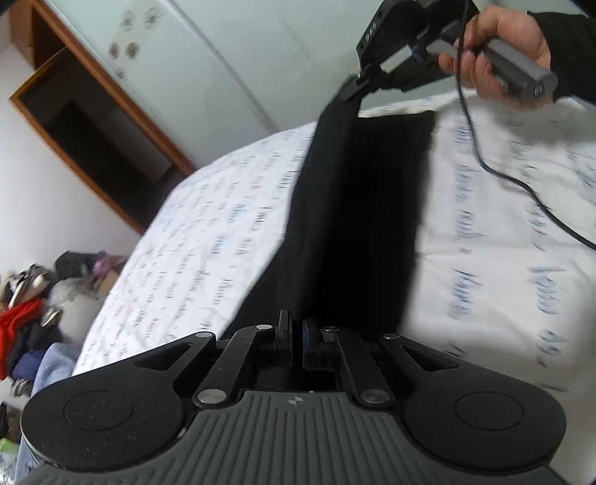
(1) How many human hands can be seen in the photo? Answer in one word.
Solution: One
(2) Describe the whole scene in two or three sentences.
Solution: A black gripper in the foreground and another handheld black device on the right, gripped by a person, hold a piece of black fabric over a surface covered with a printed sheet. Behind it are pale glossy panels and a wood-framed opening. A pile of clothes and other items sits on the left.
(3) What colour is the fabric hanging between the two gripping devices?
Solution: Black
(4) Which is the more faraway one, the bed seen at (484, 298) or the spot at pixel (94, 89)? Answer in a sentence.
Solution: Out of the bed seen at (484, 298) and the spot at pixel (94, 89), the one further from the camera is the spot at pixel (94, 89).
